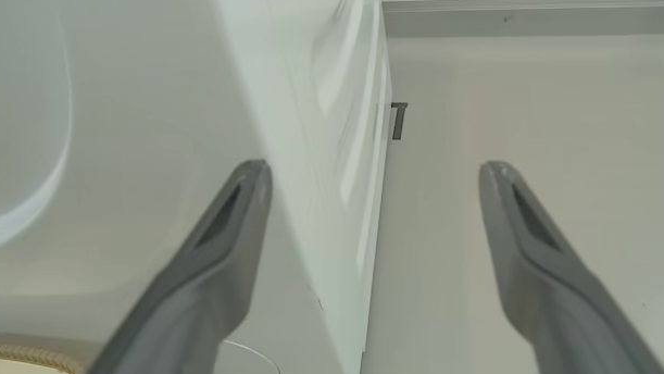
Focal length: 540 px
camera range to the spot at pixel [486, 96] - 30 inches
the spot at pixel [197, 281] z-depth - 3 inches
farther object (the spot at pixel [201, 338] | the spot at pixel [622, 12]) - the spot at pixel [622, 12]
